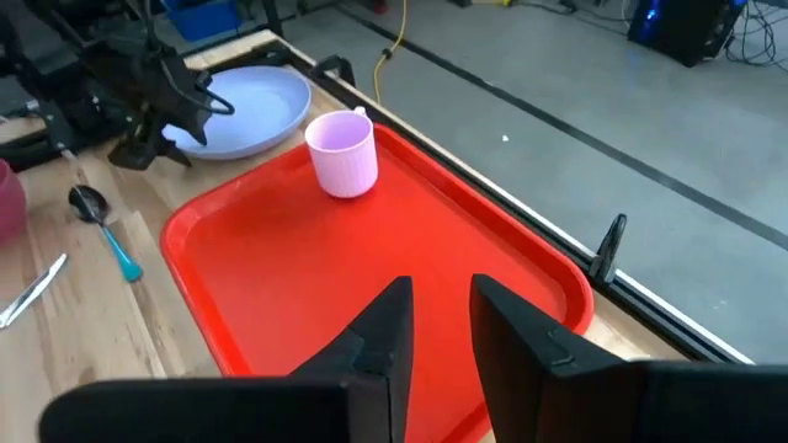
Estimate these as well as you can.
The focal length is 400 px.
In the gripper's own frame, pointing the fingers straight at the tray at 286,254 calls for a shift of 15.8 centimeters left and 15.1 centimeters down.
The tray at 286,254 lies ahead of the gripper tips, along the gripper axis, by 35.3 centimeters.
